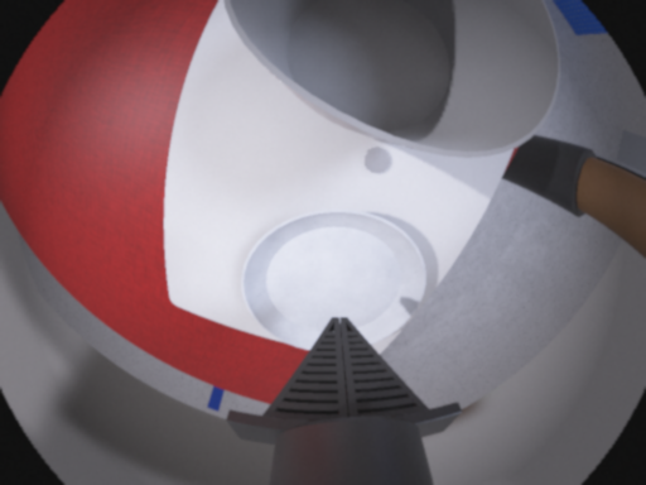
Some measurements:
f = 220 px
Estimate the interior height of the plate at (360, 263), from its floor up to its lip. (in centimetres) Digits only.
1.4
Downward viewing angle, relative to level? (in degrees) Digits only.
62
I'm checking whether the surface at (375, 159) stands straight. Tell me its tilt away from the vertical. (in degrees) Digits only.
90
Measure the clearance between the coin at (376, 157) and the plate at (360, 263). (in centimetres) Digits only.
3.0
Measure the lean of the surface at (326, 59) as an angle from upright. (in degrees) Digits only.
90
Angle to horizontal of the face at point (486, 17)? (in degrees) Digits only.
88
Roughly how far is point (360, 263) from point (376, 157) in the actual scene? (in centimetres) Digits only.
8.6
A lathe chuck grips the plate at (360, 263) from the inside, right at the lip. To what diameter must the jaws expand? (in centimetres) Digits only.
15.7
